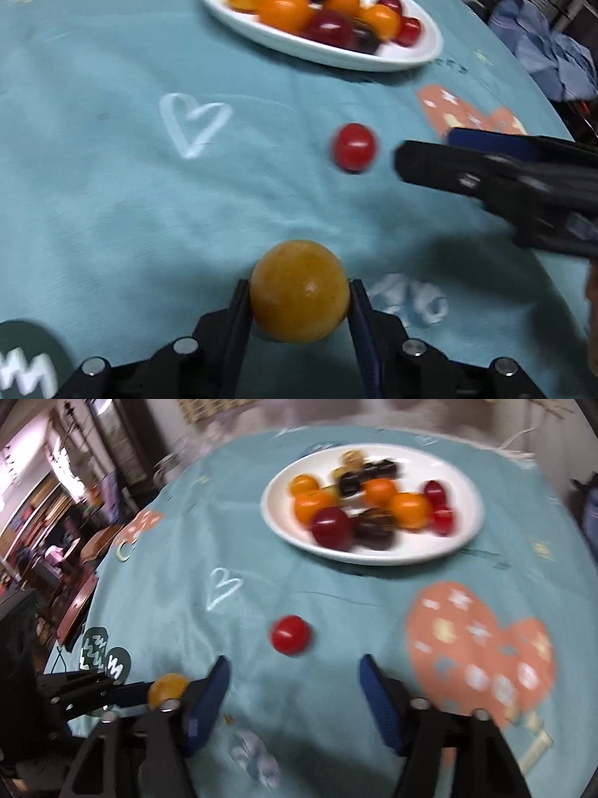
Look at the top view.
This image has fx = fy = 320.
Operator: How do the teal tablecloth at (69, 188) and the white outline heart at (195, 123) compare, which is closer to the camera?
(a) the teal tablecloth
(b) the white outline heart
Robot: (a) the teal tablecloth
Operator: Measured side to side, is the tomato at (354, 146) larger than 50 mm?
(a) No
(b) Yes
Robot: (a) No
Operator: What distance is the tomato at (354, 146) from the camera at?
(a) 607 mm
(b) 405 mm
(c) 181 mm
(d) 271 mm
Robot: (c) 181 mm
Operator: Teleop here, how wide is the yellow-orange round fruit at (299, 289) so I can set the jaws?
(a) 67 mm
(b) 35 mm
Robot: (b) 35 mm
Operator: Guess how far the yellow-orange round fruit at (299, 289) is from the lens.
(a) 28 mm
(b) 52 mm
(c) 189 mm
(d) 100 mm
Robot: (d) 100 mm
